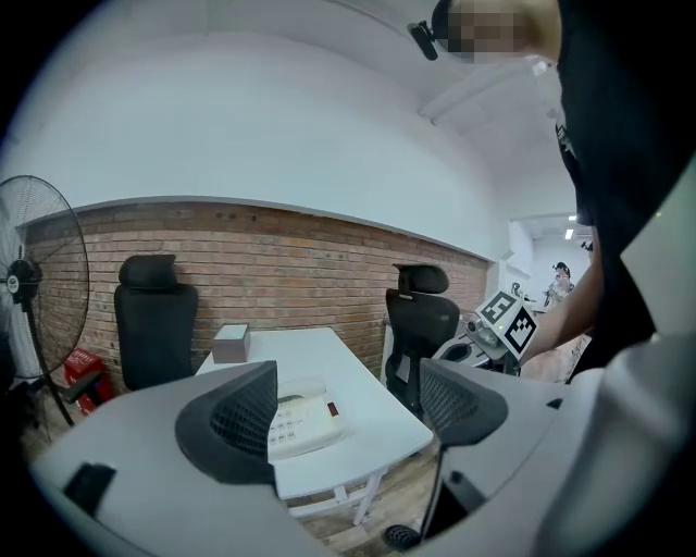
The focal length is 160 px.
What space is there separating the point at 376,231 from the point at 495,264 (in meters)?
2.330

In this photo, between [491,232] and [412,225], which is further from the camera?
[491,232]

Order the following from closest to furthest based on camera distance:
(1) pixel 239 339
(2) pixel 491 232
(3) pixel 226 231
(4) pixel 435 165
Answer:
(1) pixel 239 339 → (3) pixel 226 231 → (4) pixel 435 165 → (2) pixel 491 232

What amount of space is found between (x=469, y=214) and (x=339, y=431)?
2.211 meters

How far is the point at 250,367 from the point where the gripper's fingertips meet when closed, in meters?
0.072

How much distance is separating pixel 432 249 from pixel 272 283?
1.425 metres

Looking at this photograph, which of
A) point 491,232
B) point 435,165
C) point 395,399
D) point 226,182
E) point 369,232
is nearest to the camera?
point 395,399

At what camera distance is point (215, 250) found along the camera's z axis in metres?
0.736

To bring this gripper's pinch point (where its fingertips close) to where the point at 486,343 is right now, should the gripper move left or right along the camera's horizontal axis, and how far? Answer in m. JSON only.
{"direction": "right", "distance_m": 0.203}

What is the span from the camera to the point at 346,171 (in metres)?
0.907

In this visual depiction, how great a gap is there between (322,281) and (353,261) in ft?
0.848

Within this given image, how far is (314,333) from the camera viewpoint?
0.902 metres

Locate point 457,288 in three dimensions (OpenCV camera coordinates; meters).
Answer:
(1.280, 0.103, 1.772)

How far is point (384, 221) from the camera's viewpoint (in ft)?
3.454

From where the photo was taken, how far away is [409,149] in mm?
1142

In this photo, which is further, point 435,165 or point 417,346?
point 435,165

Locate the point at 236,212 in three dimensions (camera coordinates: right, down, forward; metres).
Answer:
(-0.635, -0.377, 0.769)

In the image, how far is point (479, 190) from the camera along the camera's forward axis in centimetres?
173.7

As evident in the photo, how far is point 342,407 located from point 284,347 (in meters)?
0.429

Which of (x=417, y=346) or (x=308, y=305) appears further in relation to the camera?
(x=308, y=305)

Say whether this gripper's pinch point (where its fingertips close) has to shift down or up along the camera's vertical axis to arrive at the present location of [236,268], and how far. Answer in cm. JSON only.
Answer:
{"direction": "up", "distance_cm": 12.0}

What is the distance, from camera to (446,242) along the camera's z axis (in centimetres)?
138.9

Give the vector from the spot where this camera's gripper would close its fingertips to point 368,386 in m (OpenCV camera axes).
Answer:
(0.048, 0.290, 0.363)

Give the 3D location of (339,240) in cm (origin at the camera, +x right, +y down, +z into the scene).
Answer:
(-7.2, -26.0, 106.1)

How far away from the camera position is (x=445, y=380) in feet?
0.207

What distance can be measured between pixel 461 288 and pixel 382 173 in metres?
1.655

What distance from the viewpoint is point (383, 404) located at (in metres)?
0.393
